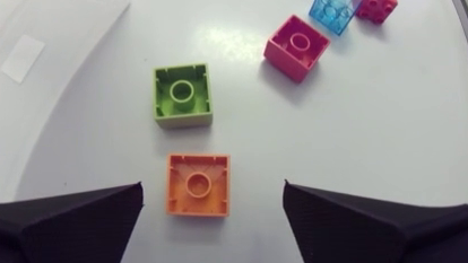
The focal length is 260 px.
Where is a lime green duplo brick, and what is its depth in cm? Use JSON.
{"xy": [183, 104], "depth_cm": 13.9}
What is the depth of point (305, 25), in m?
0.15
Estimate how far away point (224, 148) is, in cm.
15.3
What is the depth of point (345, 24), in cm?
16.3
